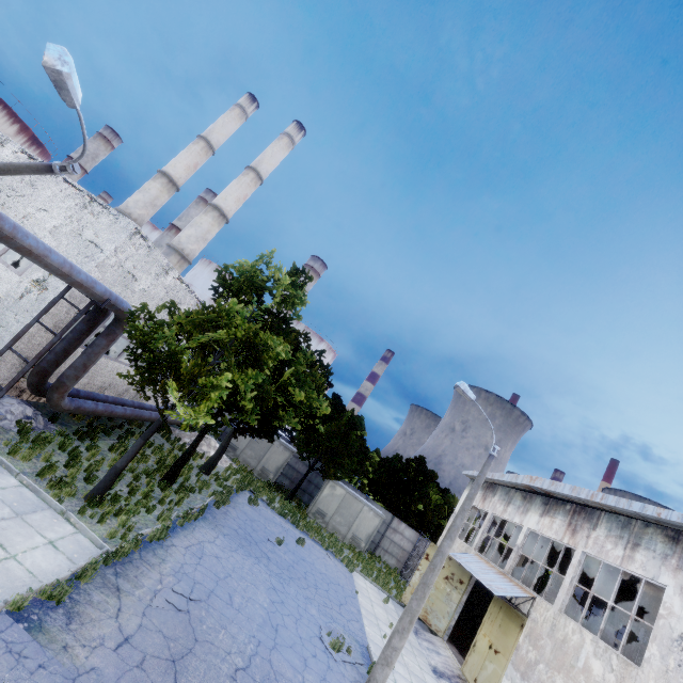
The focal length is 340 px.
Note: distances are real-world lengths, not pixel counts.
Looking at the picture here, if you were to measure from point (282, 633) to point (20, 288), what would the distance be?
14937mm

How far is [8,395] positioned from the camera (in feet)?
38.9

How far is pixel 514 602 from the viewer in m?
15.2

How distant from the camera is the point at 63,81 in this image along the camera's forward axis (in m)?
5.67

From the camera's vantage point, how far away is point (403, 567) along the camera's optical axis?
30.0m

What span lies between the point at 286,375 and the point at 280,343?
281 cm

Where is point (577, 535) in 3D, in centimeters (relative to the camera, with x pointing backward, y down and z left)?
(-1534, 870, -1062)

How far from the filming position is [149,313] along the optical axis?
11094mm

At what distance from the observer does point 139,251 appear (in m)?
14.3

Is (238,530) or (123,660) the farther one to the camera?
(238,530)

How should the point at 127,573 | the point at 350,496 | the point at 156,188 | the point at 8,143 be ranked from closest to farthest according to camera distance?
1. the point at 127,573
2. the point at 8,143
3. the point at 350,496
4. the point at 156,188

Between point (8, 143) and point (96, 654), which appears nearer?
point (96, 654)

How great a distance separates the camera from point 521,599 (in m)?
16.0

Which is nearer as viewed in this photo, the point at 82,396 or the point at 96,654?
the point at 96,654

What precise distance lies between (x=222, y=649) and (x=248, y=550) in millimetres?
6321

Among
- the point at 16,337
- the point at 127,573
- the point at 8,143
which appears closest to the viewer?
the point at 127,573

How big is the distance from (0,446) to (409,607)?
530 inches

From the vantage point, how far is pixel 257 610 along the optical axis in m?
10.9

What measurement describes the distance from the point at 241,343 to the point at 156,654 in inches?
304

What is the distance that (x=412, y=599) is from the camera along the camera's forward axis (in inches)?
444

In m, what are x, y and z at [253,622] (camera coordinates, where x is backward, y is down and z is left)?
(-10.20, 8.40, 2.63)

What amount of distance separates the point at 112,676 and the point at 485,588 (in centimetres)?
2767

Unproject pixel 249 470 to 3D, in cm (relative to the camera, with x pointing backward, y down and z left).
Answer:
(-2805, 1056, 758)
